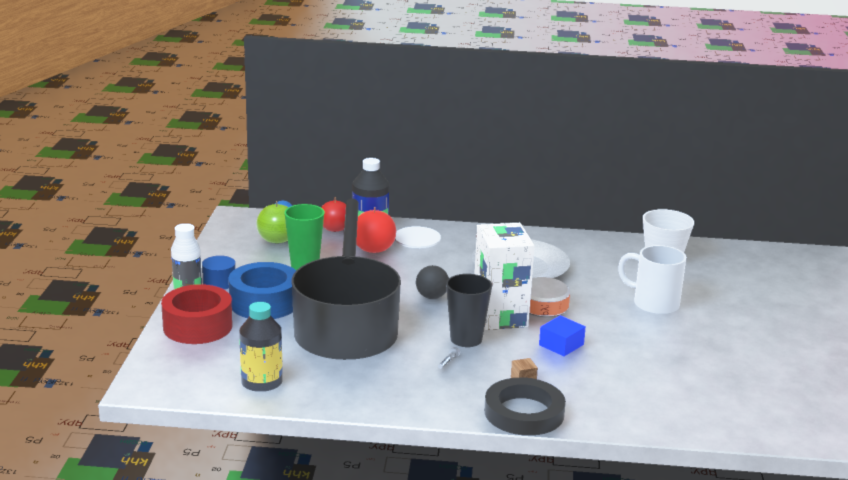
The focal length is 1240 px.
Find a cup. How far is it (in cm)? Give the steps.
Position in the image: (304, 233)
Endpoints: (288, 238), (321, 234)
Size in pixels = √((321 - 288)² + (238 - 234)²) = 33 px
Actual size ≈ 5.6 cm
Depth = focal length × actual size / size in pixels = 1240 × 5.6 / 33 = 210.4 cm
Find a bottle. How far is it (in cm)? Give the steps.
Position in the image: (260, 350)
Endpoints: (259, 302), (261, 391)
Size in pixels = √((261 - 259)² + (391 - 302)²) = 89 px
Actual size ≈ 13.3 cm
Depth = focal length × actual size / size in pixels = 1240 × 13.3 / 89 = 185.3 cm
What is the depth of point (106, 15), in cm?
536.2
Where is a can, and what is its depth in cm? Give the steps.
Position in the image: (548, 297)
Endpoints: (531, 296), (569, 299)
Size in pixels = √((569 - 531)² + (299 - 296)²) = 38 px
Actual size ≈ 6.3 cm
Depth = focal length × actual size / size in pixels = 1240 × 6.3 / 38 = 205.6 cm
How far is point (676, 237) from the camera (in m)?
2.201
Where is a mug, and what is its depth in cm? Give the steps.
Position in the image: (657, 278)
Endpoints: (645, 310), (654, 245)
Size in pixels = √((654 - 645)² + (310 - 245)²) = 66 px
Actual size ≈ 11.4 cm
Depth = focal length × actual size / size in pixels = 1240 × 11.4 / 66 = 214.2 cm
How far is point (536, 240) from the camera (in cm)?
227.3
